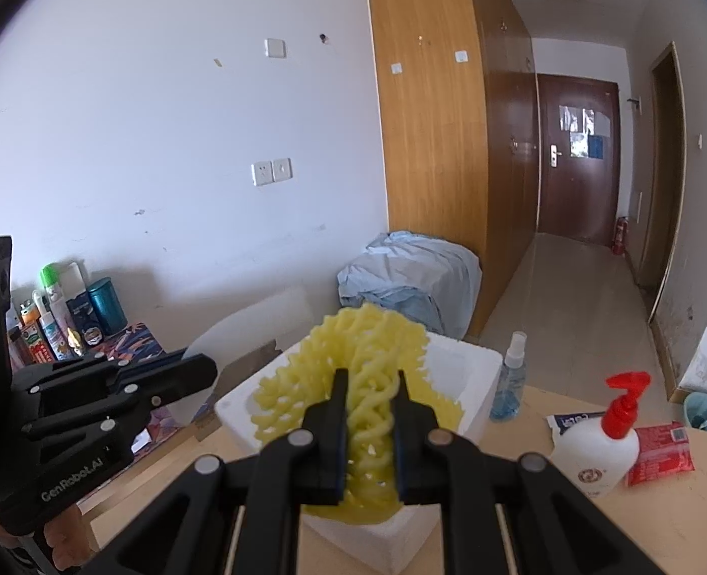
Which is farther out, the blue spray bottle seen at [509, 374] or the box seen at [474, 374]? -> the blue spray bottle
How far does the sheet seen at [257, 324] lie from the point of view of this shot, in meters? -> 0.149 meters
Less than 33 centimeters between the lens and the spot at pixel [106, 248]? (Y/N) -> N
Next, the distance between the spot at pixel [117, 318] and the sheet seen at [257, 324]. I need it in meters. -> 0.809 meters
